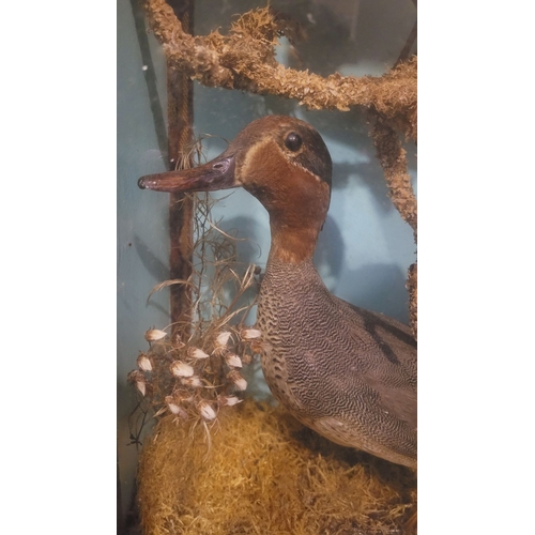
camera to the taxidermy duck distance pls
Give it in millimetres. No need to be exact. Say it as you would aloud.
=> Three hundred twenty-one millimetres
